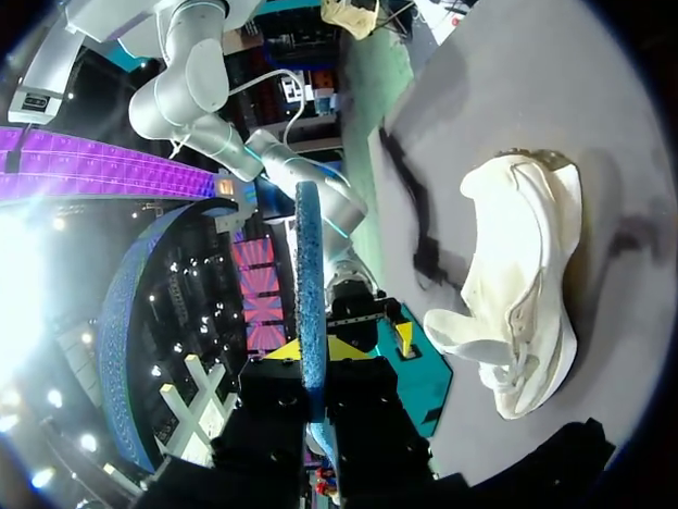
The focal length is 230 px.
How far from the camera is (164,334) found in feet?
13.134

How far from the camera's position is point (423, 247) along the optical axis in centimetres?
53.7

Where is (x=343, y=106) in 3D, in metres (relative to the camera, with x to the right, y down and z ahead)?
(0.144, -3.307, 4.376)

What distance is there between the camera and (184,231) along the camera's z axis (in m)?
5.095

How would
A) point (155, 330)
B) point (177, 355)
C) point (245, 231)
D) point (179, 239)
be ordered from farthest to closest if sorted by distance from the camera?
point (245, 231) > point (179, 239) > point (177, 355) > point (155, 330)

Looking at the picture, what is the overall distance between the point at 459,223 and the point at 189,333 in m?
6.436

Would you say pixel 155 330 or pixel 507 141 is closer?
pixel 507 141

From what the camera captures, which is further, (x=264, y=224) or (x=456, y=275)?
(x=264, y=224)

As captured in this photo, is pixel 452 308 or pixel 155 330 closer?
pixel 452 308

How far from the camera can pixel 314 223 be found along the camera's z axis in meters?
0.073

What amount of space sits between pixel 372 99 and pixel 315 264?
347.2 centimetres

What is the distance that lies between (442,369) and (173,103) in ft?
2.349

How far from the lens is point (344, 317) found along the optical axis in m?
0.324

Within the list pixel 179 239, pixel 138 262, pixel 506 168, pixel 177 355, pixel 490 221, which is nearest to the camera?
pixel 506 168

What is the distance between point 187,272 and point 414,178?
6.230 metres

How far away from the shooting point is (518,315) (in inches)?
4.76

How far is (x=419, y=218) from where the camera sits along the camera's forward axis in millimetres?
527

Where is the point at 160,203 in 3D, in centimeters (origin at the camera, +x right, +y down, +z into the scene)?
(-428.3, -121.8, 421.2)

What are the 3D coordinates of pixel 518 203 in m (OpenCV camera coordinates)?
(0.135, -0.037, 0.130)

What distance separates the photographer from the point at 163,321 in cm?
405.3

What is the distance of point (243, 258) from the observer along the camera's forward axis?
6.764 metres

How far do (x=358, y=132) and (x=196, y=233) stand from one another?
196.35 inches

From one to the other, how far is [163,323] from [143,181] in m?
3.308
